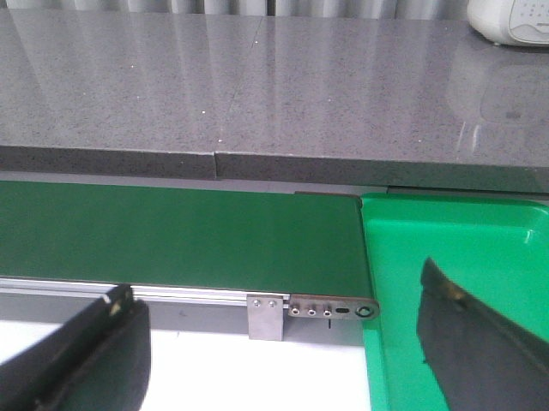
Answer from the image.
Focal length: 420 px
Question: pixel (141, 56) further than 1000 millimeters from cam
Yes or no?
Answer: no

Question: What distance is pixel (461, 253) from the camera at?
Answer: 523 millimeters

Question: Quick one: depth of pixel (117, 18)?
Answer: 1006 millimeters

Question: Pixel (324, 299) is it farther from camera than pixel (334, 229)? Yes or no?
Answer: no

